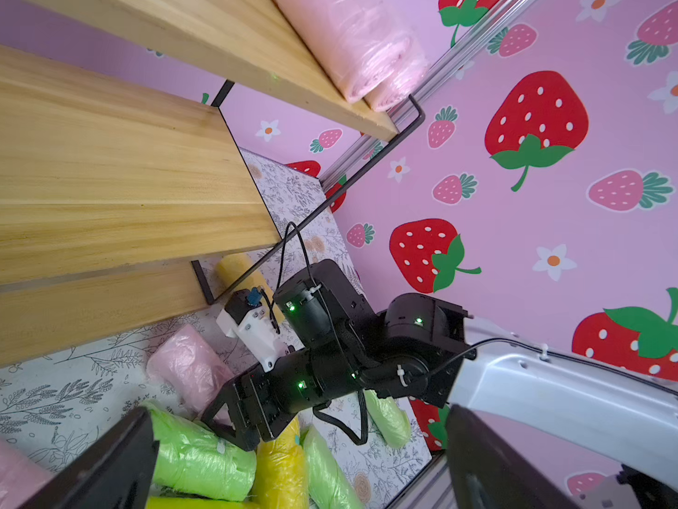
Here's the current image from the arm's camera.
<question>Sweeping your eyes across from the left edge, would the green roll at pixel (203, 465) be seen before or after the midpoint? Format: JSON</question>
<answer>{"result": "before"}</answer>
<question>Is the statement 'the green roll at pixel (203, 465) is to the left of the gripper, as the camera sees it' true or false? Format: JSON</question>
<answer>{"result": "true"}</answer>
